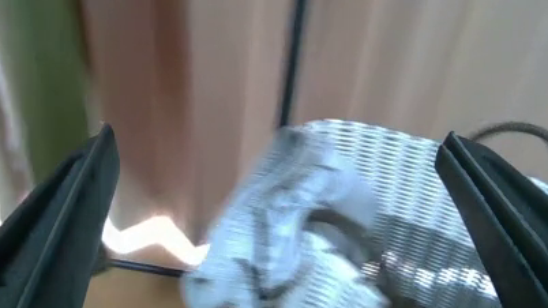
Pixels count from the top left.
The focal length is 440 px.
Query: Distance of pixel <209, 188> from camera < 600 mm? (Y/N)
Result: N.
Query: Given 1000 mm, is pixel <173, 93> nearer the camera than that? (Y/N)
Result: Y.
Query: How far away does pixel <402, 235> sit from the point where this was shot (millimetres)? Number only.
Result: 772
